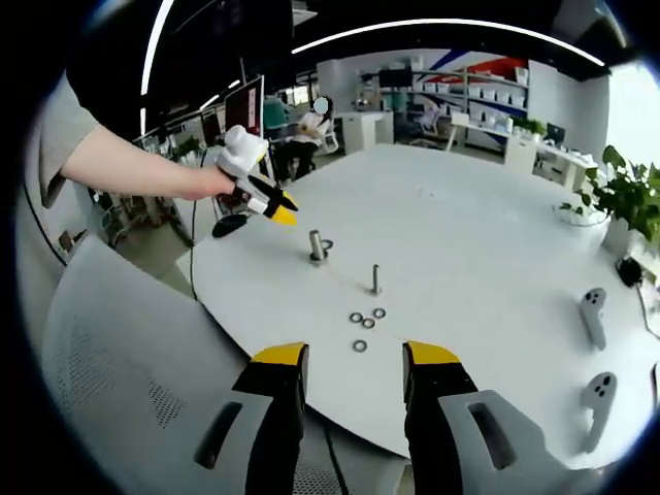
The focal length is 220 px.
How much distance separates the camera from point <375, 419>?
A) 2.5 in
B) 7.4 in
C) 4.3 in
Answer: B) 7.4 in
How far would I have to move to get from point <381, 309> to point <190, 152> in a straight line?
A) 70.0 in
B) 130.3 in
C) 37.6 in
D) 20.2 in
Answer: B) 130.3 in
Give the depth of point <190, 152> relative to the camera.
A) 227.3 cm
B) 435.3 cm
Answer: A) 227.3 cm
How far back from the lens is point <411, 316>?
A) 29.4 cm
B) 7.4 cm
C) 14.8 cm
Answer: A) 29.4 cm
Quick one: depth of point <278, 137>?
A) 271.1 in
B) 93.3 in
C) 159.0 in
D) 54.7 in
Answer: B) 93.3 in
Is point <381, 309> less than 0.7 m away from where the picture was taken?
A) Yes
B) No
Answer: A) Yes
